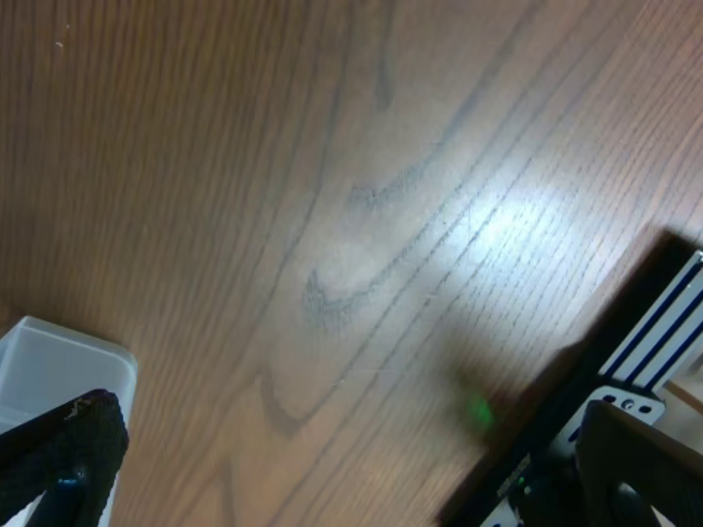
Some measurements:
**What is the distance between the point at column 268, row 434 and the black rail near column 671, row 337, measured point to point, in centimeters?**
Somewhere around 28.1 centimeters.

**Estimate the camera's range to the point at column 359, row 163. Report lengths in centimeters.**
25.0 centimeters or so.

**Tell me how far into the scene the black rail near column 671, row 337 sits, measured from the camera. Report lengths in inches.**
Close to 12.5 inches.

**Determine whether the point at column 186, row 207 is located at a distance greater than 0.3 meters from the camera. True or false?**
False.

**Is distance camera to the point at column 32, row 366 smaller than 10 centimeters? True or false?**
False.

